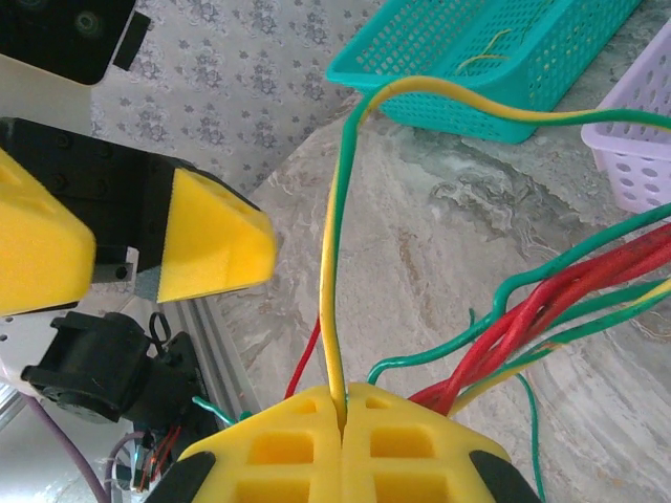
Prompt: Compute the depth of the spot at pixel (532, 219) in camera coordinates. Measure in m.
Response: roughly 0.335 m

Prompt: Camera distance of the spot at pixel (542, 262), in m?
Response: roughly 0.309 m

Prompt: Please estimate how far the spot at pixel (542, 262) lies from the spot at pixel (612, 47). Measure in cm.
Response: roughly 24.8 cm

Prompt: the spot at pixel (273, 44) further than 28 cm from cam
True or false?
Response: true

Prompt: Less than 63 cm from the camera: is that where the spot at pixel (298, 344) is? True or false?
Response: true

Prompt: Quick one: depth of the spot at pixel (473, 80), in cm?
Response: roughly 30.8 cm

